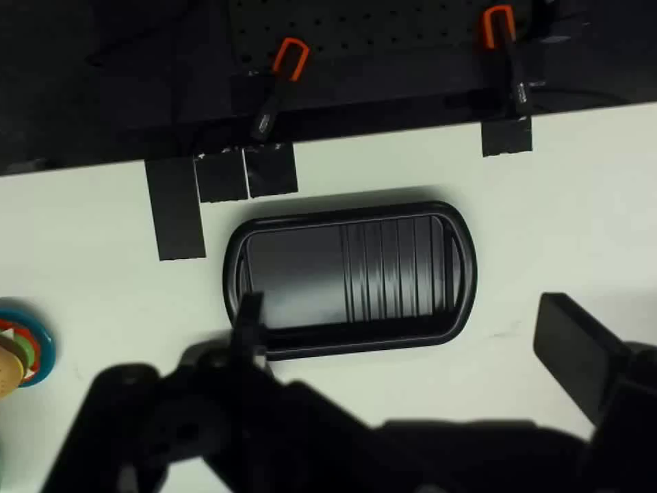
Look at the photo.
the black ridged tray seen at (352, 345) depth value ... 52.9 centimeters
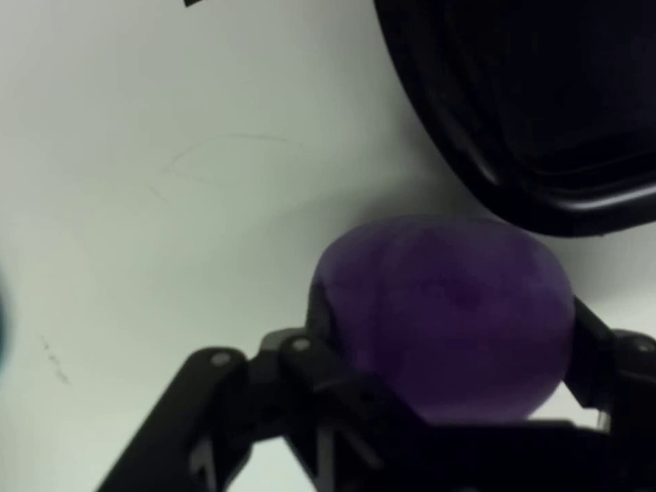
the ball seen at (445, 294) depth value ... 12.8 centimeters
